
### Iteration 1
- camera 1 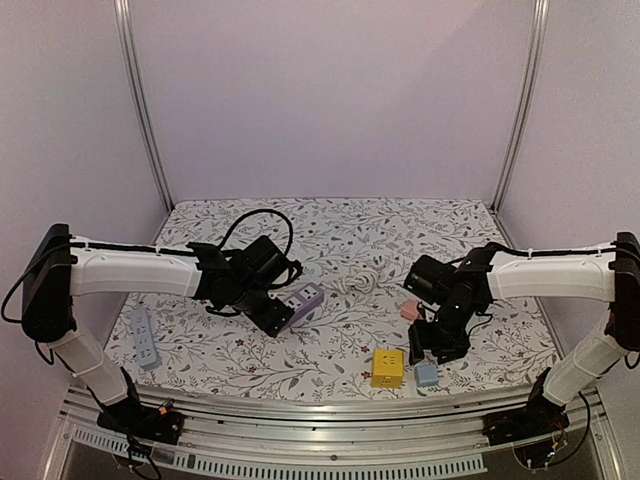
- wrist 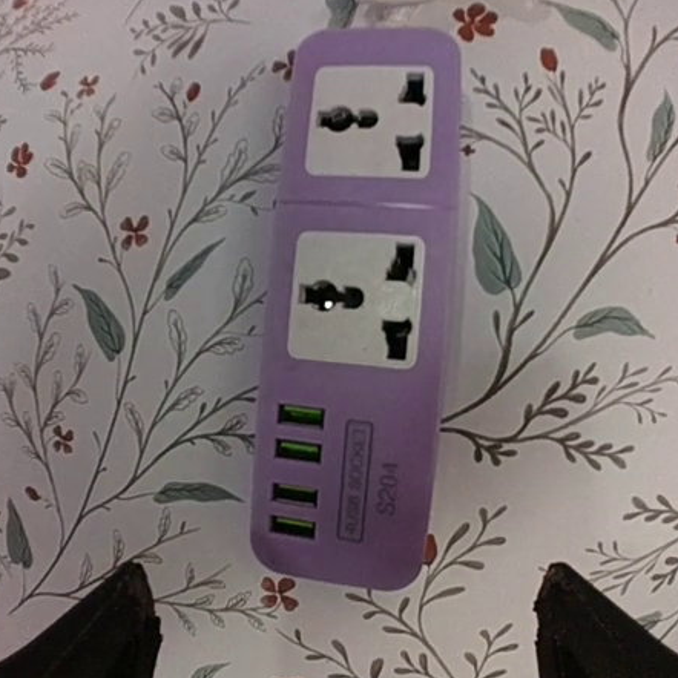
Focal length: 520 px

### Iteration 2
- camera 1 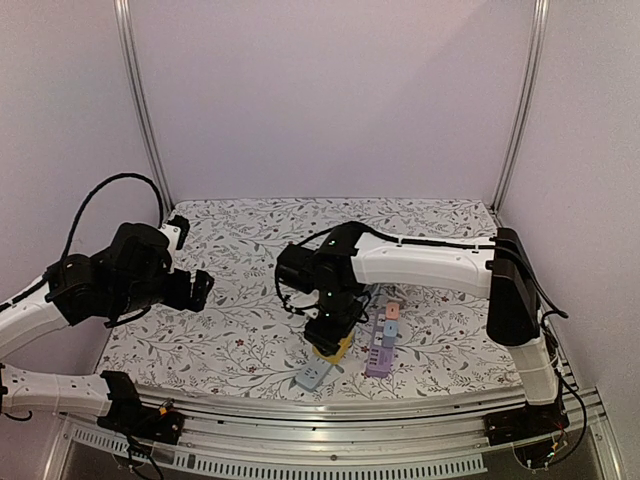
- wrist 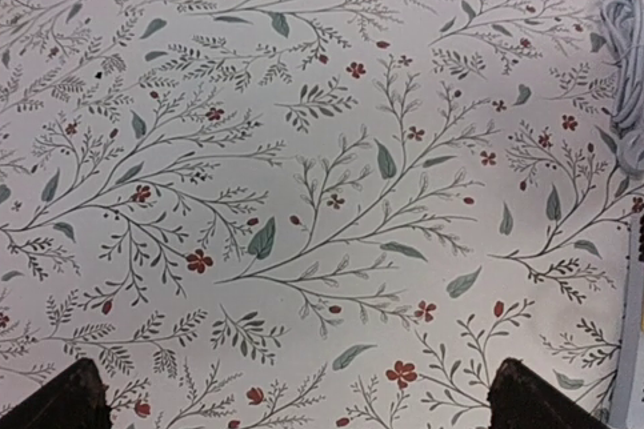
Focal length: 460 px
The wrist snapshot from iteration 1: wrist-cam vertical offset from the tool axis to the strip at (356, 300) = 37 mm up.
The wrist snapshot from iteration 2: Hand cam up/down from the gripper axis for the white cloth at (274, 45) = Up.
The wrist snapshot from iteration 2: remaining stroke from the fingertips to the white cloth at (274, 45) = 353 mm.
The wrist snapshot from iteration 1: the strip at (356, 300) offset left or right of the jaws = 3 mm right.
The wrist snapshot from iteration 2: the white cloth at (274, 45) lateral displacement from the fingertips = 22 mm left.
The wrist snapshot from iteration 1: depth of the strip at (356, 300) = 134 mm.
